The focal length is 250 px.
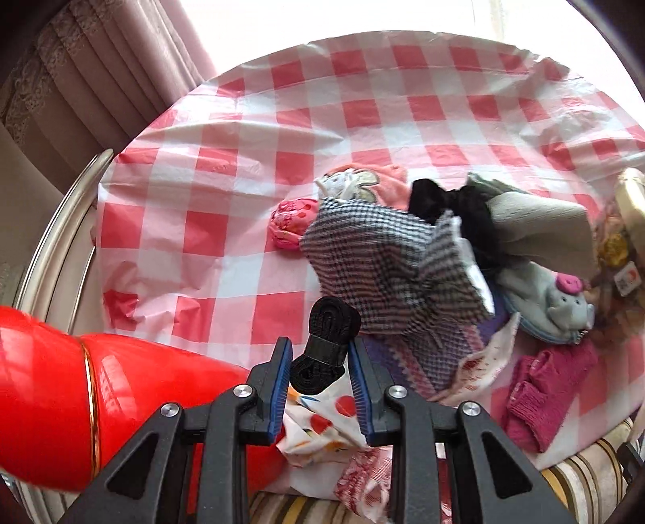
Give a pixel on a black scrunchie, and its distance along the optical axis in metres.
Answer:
[447, 202], 0.170 metres

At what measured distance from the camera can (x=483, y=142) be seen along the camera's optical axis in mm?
279

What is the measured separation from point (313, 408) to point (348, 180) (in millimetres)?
186

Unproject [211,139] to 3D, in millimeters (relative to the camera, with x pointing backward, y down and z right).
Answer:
(-290, -197, -152)

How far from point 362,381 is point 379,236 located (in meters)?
0.078

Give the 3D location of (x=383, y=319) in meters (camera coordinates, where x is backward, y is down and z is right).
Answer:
(-0.150, 0.026, 0.041)

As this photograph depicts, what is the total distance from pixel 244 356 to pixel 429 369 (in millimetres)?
175

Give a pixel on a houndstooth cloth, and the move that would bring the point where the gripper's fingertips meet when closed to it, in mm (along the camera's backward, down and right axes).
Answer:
[375, 262], offset (-5, -43, 32)

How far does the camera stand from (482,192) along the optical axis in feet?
0.536

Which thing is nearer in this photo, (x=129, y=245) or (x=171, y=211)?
(x=129, y=245)

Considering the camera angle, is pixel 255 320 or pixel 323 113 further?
pixel 323 113

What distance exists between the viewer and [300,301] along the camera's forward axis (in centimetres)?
24.7

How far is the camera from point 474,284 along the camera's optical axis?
93 millimetres

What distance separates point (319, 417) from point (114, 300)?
271mm

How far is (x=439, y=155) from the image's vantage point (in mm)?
291

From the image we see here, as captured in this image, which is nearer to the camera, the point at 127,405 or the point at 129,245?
the point at 127,405

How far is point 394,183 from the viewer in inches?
8.05

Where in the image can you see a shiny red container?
[100,403]

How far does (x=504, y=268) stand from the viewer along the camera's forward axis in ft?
0.549

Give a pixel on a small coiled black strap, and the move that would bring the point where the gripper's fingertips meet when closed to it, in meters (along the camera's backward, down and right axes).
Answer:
(326, 343), offset (0.023, -0.006, 0.004)

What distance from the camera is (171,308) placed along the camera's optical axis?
25.8 centimetres

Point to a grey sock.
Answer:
(544, 226)
